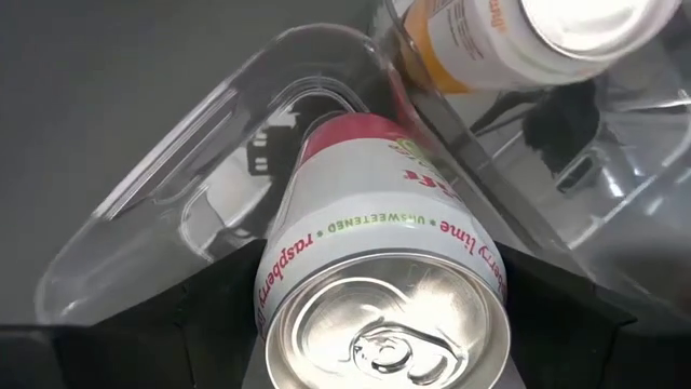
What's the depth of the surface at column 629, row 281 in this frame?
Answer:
28.7cm
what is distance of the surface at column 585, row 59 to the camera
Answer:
11.9cm
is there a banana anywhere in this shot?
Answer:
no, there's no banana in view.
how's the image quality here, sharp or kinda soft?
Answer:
a bit soft and grainy
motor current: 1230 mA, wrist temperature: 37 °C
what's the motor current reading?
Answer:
1230 mA
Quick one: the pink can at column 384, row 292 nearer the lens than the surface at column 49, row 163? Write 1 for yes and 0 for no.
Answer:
1
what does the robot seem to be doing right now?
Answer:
it looks like it's picking up a drink can from a clear plastic bin or placing it into one.
